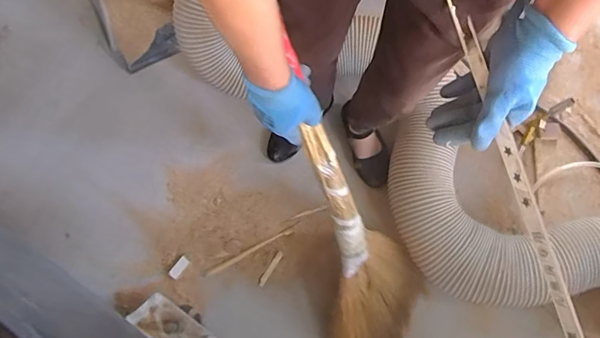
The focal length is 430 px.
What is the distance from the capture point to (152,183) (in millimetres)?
1227

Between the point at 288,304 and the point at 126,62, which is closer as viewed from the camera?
the point at 288,304

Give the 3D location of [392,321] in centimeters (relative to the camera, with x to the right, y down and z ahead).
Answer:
(23.1, 38.0, 107.8)

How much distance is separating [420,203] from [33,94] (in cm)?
117.7

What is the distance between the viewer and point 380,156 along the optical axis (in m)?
1.16

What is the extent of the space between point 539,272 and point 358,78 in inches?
25.83

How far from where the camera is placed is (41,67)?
1360mm

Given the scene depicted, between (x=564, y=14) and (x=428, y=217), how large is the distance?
30.00 inches

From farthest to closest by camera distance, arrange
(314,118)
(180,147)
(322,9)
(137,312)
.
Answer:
(180,147), (137,312), (322,9), (314,118)

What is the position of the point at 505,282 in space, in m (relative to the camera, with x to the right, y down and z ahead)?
(0.479, 0.264, 0.988)

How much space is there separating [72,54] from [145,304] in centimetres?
82.2

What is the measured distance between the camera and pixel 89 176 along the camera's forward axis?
4.057 feet

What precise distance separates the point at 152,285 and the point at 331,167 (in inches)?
28.59

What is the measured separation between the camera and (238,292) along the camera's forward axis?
1.13 meters

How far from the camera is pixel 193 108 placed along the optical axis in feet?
4.19

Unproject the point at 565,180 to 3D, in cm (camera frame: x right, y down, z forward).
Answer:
(74.8, 3.3, 118.0)

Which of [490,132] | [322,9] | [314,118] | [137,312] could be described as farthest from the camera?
[137,312]

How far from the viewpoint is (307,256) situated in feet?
3.65

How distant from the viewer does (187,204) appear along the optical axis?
1.21m

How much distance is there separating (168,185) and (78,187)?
0.24 meters

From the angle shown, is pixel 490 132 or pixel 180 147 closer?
pixel 490 132

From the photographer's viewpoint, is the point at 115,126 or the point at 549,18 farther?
the point at 115,126

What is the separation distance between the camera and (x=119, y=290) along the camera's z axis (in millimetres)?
1123
